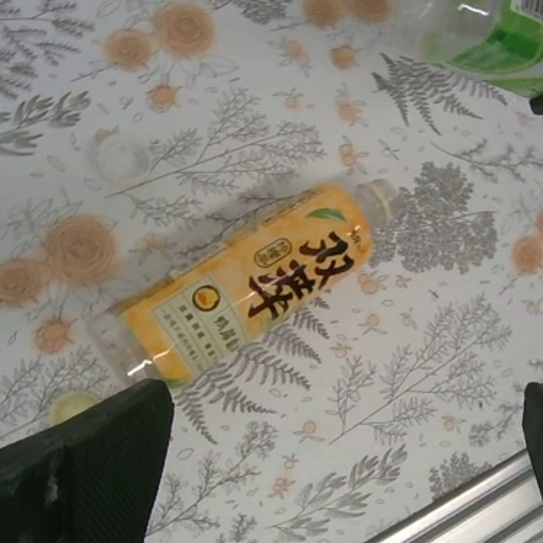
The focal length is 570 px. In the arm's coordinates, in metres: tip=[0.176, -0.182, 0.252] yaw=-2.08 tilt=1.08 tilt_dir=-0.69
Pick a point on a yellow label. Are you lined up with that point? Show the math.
Yellow label: pixel (243, 297)
Spot straight below the gripper: (229, 409)
Error right in the picture ≈ -0.002 m
Error up in the picture ≈ 0.062 m
Picture right, in the arm's axes = (cos(yaw), sin(yaw)) = (cos(-2.08), sin(-2.08)) = (-0.487, -0.873)
Picture up, in the arm's axes = (-sin(yaw), cos(yaw)) = (0.873, -0.487)
Move = error right × picture right + error up × picture up = -0.002 × (-0.487, -0.873) + 0.062 × (0.873, -0.487) = (0.055, -0.028) m
Target = tip + move = (0.176, -0.182) + (0.055, -0.028) = (0.231, -0.210) m
Length of the move = √(0.055² + (-0.028)²) = 0.062 m
Lined up (within 0.02 m)? 0.062 ≥ 0.02, so no
